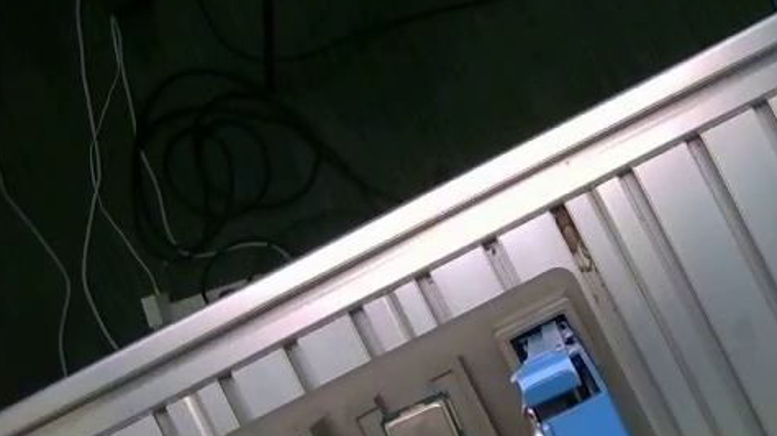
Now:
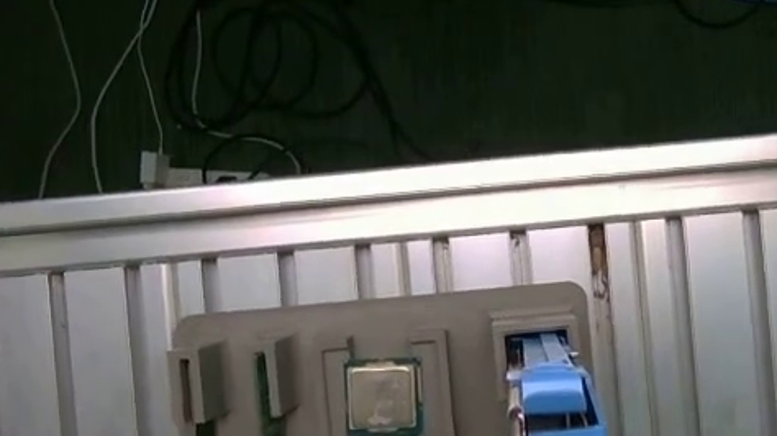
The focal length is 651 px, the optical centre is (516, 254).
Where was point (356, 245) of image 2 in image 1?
[350, 311]
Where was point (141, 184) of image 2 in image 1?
[151, 328]
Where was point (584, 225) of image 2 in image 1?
[546, 211]
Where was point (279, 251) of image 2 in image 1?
[284, 344]
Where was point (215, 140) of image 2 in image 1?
[203, 261]
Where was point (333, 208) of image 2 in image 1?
[316, 287]
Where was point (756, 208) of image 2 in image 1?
[697, 133]
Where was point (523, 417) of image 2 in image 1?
[532, 410]
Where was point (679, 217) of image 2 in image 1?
[630, 169]
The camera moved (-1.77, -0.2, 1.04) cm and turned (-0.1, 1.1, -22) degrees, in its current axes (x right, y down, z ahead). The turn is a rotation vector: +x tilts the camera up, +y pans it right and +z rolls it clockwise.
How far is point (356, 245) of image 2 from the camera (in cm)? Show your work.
Match in image 1: (350, 311)
Lens distortion: small
Corrected for the turn = (350, 311) rotated by (0.1, -1.1, 22) degrees = (328, 241)
Shift in x = 328 - 356 = -28 px
Pixels from centre = 328 - 516 = -188 px
Depth = (focal length * move right - pixels from centre * move ahead) / shift = (651 * (-1.77) - (-188) * 1.04) / (-28) = (-1152.27 - (-195.52)) / (-28) = -956.75 / (-28) = 34.2 cm
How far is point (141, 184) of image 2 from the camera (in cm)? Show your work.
Match in image 1: (151, 328)
Lens distortion: small
Corrected for the turn = (151, 328) rotated by (0.1, -1.1, 22) degrees = (134, 182)
Shift in x = 134 - 141 = -7 px, too small to triangulate
Estimated depth ≈ 117.2 cm
